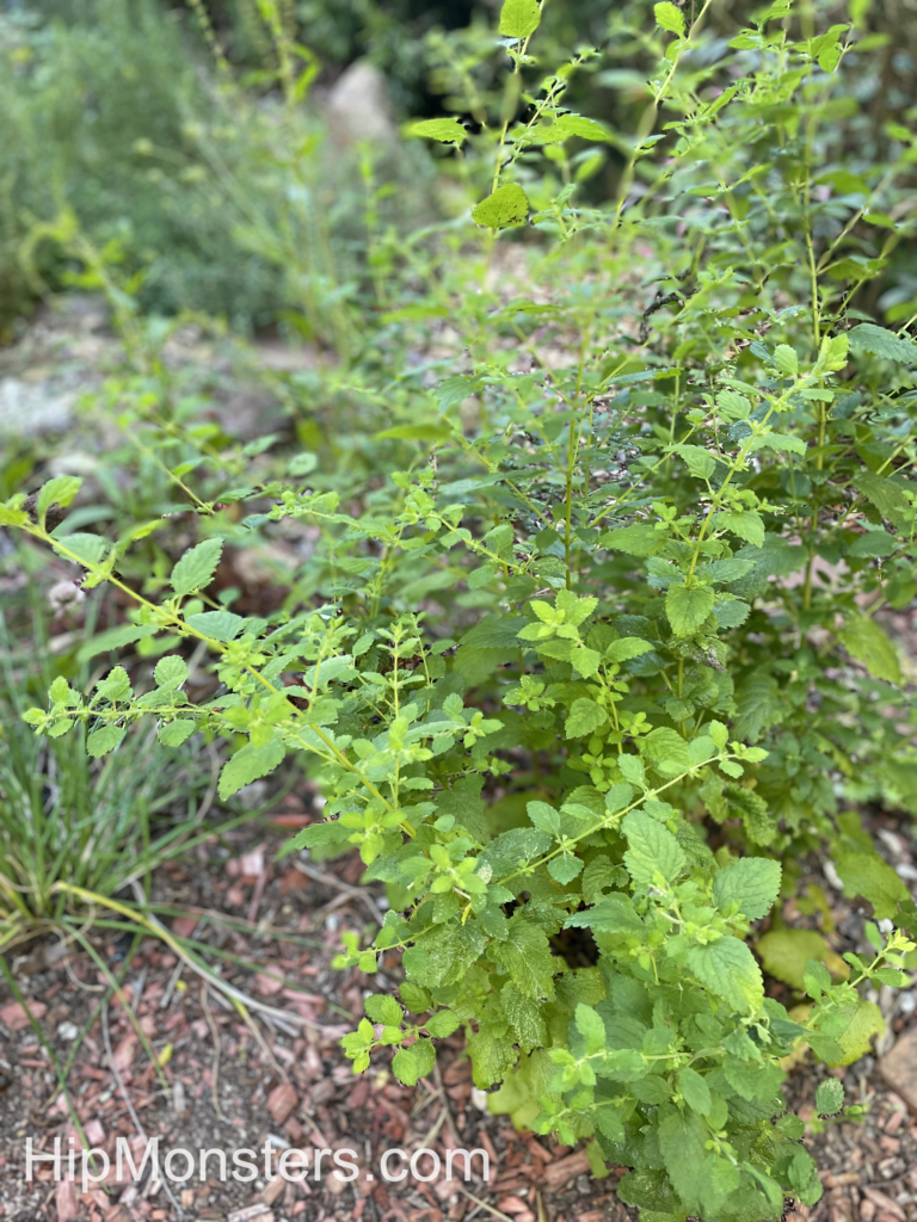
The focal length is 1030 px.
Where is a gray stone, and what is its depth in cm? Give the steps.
Position in the image: (361, 105)
Edges: (354, 63), (367, 140)
Size in pixels = sqrt((367 - 354)**2 + (140 - 63)**2) = 78 px
Real size ~ 19.7 cm
Distance from the camera = focal length * real size / size in pixels = 1030 * 19.7 / 78 = 260.1 cm
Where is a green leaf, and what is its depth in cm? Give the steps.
Position in the image: (683, 1155)
Edges: (677, 1112), (691, 1213)
Size in pixels = sqrt((691 - 677)**2 + (1213 - 1112)**2) = 102 px
Real size ~ 6.1 cm
Distance from the camera = focal length * real size / size in pixels = 1030 * 6.1 / 102 = 61.6 cm
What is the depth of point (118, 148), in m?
2.212
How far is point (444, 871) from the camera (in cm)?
62.7
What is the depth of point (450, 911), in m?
0.642
